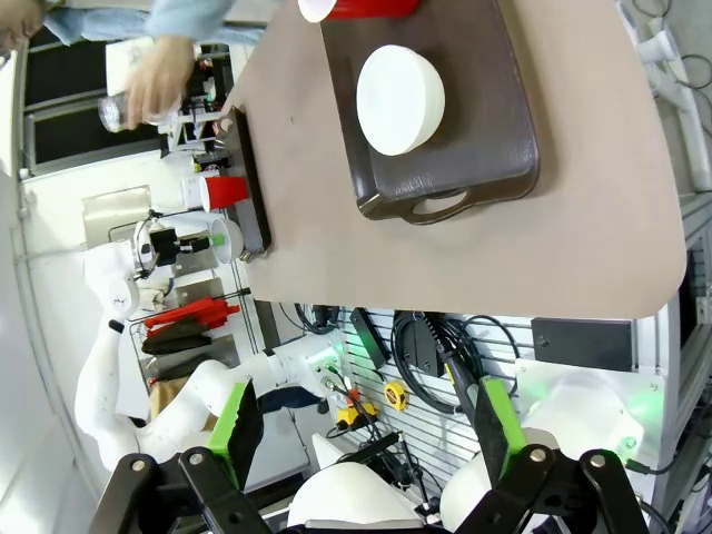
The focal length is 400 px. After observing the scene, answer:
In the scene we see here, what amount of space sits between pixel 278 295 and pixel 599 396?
772mm

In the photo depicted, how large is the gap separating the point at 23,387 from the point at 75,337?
0.85 metres

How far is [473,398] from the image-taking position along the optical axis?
0.63 meters

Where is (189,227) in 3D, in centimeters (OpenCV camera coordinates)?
(-187.4, -52.8, 411.7)

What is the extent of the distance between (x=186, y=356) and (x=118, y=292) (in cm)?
364.9

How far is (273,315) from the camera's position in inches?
183.78

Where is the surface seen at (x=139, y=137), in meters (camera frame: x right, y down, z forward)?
(-2.328, -1.453, 3.629)

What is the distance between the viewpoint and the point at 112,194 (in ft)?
11.59

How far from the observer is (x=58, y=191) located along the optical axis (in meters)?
3.22

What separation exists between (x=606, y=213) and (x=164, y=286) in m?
4.35

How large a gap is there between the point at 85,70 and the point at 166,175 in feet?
5.25

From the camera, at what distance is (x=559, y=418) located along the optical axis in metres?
0.42

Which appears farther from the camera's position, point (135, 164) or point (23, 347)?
point (135, 164)

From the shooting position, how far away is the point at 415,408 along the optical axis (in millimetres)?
872

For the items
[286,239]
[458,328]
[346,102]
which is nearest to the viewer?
[346,102]

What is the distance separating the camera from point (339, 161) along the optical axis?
0.60 metres

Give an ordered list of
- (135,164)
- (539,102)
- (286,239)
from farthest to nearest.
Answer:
(135,164)
(286,239)
(539,102)

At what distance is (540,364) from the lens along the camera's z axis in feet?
1.76

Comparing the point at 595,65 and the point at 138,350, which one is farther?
the point at 138,350

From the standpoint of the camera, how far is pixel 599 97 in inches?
9.91

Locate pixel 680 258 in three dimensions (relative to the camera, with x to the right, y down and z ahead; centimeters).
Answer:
(23.2, -1.3, 22.9)

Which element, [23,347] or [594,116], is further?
[23,347]

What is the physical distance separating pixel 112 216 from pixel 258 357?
11.268 ft
